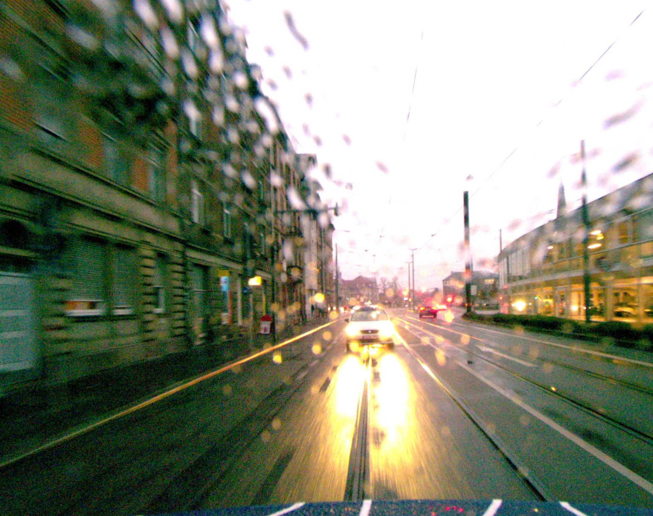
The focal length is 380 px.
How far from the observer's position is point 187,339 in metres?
14.4

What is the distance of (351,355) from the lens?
41.1 feet

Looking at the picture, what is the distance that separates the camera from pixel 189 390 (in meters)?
8.22

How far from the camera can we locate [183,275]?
14694 millimetres

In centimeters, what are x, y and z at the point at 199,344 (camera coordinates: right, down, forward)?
(-511, 360, 1609)

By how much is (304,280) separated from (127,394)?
89.5 ft

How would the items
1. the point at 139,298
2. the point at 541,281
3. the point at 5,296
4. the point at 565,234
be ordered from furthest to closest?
the point at 541,281 > the point at 565,234 > the point at 139,298 > the point at 5,296

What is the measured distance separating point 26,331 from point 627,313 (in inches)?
1368

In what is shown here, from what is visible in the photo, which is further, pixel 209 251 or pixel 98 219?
pixel 209 251

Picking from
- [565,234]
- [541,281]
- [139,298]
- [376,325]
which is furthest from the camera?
[541,281]

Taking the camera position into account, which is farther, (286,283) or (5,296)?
(286,283)

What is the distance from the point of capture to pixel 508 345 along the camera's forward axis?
1332cm

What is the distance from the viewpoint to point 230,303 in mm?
17305

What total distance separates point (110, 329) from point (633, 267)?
72.0ft

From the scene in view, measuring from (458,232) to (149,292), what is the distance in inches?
657

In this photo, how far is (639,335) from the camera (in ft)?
35.2

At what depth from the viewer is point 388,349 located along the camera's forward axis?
14.0 m

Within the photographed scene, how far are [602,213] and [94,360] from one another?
24058mm

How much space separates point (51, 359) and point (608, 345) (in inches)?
619

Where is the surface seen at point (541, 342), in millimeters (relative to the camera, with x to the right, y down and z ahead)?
(8378, 3280, 13781)

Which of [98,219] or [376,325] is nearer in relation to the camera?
[98,219]

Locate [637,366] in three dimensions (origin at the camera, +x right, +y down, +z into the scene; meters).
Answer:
(7.55, 2.60, 8.27)

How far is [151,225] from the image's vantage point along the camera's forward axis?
1294 cm
